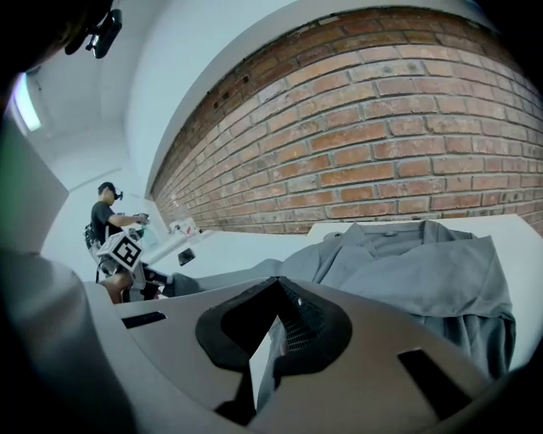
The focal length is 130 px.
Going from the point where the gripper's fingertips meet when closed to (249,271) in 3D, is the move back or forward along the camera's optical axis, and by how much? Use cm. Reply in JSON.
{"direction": "forward", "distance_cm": 21.8}

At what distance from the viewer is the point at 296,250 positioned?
0.37 metres

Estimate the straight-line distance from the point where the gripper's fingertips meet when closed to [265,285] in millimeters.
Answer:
13

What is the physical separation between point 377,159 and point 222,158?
64.0 centimetres

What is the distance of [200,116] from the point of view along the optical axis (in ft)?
1.70

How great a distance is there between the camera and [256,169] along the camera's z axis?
51.2 centimetres

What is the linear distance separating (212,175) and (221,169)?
0.338 feet

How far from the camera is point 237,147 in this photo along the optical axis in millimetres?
505

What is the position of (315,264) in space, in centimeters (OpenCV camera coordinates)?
(8.2, 10.6, 26.5)

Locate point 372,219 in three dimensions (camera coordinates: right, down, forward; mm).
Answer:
(320, 11, 378)

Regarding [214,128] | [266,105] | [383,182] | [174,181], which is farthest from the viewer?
[174,181]

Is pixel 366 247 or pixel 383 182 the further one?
pixel 383 182

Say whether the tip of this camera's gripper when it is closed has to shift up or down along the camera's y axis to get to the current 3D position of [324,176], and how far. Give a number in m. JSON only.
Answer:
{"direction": "up", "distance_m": 0.186}

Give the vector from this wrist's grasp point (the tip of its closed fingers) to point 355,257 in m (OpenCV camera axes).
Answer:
(0.166, 0.030, 0.127)

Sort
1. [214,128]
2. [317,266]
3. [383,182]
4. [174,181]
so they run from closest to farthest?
[317,266]
[383,182]
[214,128]
[174,181]

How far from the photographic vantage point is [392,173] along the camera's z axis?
290 millimetres

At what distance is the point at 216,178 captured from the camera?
0.66 m

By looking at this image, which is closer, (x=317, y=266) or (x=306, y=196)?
(x=317, y=266)

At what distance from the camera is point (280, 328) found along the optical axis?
158 millimetres

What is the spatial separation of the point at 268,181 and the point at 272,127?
0.21 meters

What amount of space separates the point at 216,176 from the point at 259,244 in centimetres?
45.6

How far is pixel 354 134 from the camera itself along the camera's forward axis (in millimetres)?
299

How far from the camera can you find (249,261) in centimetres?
39.5

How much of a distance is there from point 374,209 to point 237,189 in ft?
1.93

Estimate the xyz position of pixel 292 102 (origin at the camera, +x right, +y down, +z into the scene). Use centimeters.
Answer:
(4.7, -36.9, 33.2)

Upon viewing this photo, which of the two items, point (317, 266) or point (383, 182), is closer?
point (317, 266)

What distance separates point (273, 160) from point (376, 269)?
45.2 cm
